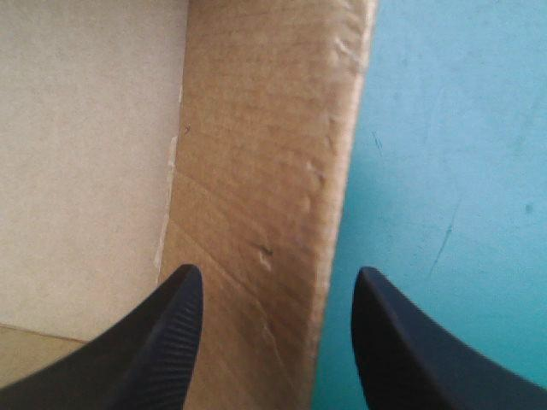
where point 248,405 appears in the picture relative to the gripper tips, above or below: below
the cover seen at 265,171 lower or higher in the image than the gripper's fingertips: higher
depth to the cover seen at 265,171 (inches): 5
